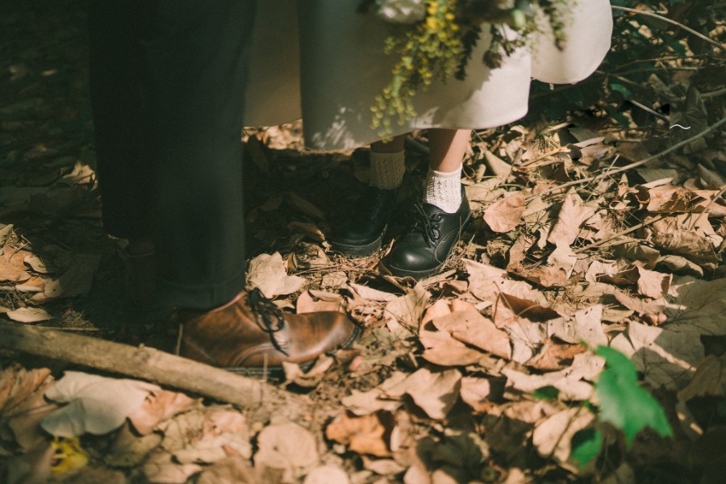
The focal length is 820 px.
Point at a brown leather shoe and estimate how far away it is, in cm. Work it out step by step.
Pixel: (262, 335)
Endpoints: (181, 336), (359, 333)
Apparent size = √((359 − 181)² + (336 − 333)²) = 178 px
True size ≈ 27.8 cm
Distance from the camera = focal length × true size / apparent size = 820 × 27.8 / 178 = 128.1 cm
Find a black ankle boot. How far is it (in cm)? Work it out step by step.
Pixel: (427, 241)
Endpoints: (394, 275), (467, 200)
Apparent size = √((467 − 394)² + (275 − 200)²) = 105 px
True size ≈ 19.8 cm
Distance from the camera = focal length × true size / apparent size = 820 × 19.8 / 105 = 154.6 cm
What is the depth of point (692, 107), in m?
1.82
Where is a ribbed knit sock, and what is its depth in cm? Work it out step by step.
Pixel: (444, 189)
Endpoints: (440, 172), (449, 213)
Apparent size = √((449 − 440)² + (213 − 172)²) = 42 px
True size ≈ 8.1 cm
Distance from the camera = focal length × true size / apparent size = 820 × 8.1 / 42 = 158.1 cm
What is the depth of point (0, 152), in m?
1.93
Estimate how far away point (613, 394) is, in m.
1.04
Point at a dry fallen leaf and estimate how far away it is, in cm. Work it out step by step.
Pixel: (93, 403)
Endpoints: (43, 419), (160, 388)
Apparent size = √((160 − 43)² + (419 − 388)²) = 121 px
True size ≈ 18.0 cm
Distance from the camera = focal length × true size / apparent size = 820 × 18.0 / 121 = 122.0 cm
